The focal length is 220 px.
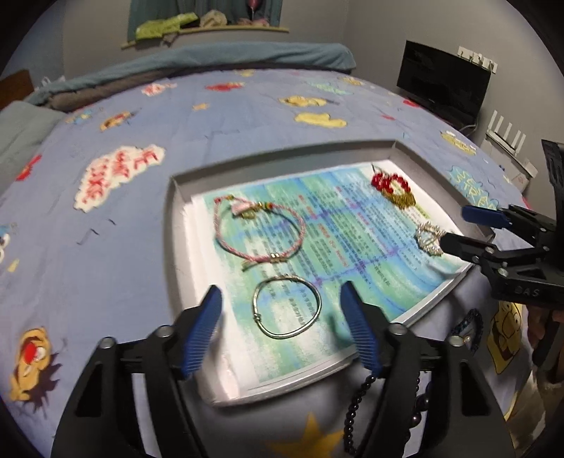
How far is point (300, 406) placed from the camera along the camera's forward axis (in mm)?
98

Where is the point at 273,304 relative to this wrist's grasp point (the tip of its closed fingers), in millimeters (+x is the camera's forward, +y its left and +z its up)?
(12, 6, -14)

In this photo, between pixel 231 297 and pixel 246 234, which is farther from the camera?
pixel 246 234

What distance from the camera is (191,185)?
19.6 centimetres

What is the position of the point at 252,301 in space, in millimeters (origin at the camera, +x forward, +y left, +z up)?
(143, 20, -47)

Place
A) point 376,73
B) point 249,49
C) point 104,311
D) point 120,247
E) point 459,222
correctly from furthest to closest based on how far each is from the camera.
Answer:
point 376,73, point 249,49, point 459,222, point 120,247, point 104,311

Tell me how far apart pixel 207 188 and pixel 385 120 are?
453 millimetres

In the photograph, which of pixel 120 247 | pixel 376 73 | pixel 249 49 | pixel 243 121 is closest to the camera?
pixel 120 247

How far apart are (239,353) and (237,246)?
3.35 inches

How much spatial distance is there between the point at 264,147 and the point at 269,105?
8.36 inches

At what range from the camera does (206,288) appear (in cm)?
14.7

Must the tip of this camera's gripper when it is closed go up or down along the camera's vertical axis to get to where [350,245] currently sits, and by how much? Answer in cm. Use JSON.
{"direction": "up", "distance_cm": 2.4}

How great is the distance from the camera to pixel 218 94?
1.596 feet

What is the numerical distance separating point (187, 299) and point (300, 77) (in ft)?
2.91

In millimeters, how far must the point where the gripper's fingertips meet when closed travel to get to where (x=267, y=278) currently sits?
28

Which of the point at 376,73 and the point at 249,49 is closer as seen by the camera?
the point at 249,49

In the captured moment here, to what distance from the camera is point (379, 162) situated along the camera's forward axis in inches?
10.73

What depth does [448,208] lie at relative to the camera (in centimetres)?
21.1

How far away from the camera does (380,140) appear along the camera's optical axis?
254 mm

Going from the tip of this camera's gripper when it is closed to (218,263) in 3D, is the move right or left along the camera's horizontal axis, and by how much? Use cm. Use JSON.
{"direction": "left", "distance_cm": 4.9}

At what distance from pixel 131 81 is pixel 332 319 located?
110.8 centimetres

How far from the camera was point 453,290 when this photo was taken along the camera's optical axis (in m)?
0.15

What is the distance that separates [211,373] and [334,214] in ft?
0.55

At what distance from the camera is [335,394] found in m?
0.10

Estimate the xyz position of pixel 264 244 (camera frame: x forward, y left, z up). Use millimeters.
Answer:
(176, 14, -9)

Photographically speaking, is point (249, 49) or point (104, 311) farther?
point (249, 49)

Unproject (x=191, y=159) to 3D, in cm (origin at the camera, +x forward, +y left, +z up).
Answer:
(25.9, 12.0, 9.7)
